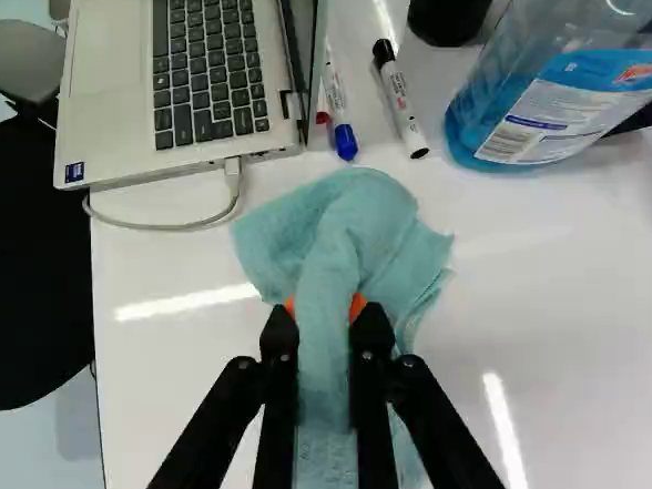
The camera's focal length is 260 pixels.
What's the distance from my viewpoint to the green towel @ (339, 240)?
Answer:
about 14.2 centimetres
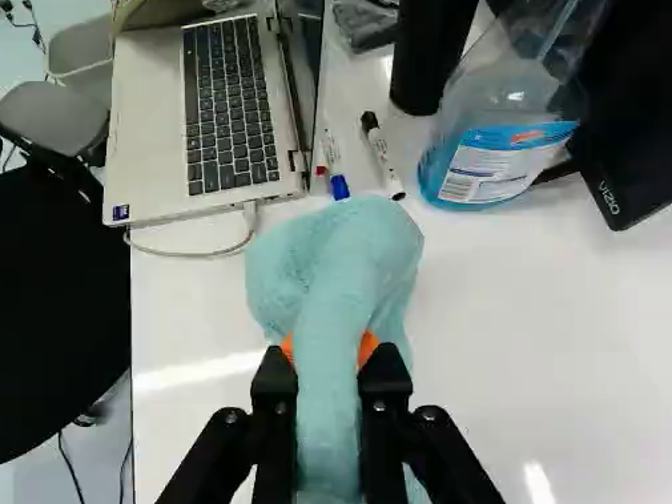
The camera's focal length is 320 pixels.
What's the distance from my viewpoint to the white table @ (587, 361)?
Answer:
about 28.6 centimetres
